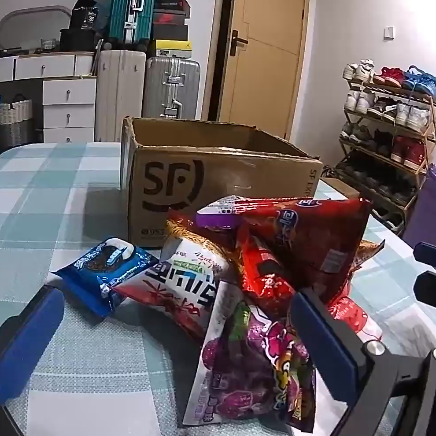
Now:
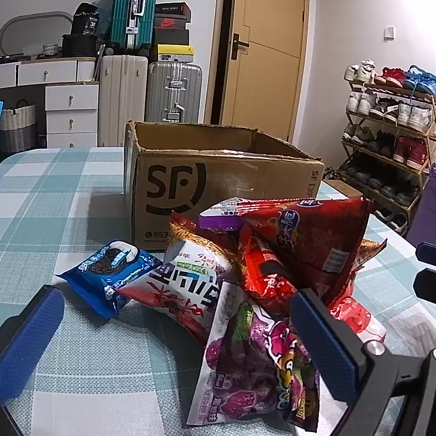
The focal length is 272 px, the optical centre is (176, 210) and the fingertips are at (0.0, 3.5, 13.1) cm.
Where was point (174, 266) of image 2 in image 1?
[170, 264]
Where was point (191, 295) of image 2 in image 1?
[187, 294]
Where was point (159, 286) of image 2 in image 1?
[155, 285]
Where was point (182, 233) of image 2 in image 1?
[179, 230]
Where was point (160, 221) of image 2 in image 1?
[157, 218]
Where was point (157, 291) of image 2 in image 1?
[153, 290]
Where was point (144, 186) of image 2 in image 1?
[141, 183]
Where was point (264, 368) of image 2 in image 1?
[261, 368]
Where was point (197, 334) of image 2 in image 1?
[194, 334]
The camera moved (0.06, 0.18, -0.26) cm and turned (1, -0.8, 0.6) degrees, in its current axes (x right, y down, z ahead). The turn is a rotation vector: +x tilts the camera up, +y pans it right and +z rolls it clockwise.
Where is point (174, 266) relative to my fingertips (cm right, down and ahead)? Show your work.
Match in image 1: (170, 264)
Lens distortion: small
With the camera's turn undone = (170, 264) rotated by (-1, 0.8, -0.6) degrees = (174, 269)
Parallax in y = 269 − 266 = 3 px, too small to triangulate
Depth ≈ 20.2 cm
Right of the camera = (x − centre x) × depth / focal length = (174 − 176) × 20.2 / 272 = -0.1 cm
Down from the camera = (y − centre y) × depth / focal length = (266 − 210) × 20.2 / 272 = 4.2 cm
Offset = (right, down, depth) − fingertips = (-0.1, 4.2, 20.2) − (0.0, 3.5, 13.1) = (-0.1, 0.7, 7.1) cm
Would closing now pinch that exact spot? no
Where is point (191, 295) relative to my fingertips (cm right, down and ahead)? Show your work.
Match in image 1: (187, 294)
Lens distortion: small
With the camera's turn undone = (187, 294) rotated by (-1, 0.8, -0.6) degrees = (192, 299)
Parallax in y = 299 − 295 = 4 px, too small to triangulate
Depth ≈ 19.0 cm
Right of the camera ≈ 1.1 cm
Down from the camera ≈ 6.1 cm
Offset = (right, down, depth) − fingertips = (1.1, 6.1, 19.0) − (0.0, 3.5, 13.1) = (1.1, 2.6, 5.9) cm
Would closing now pinch that exact spot? no
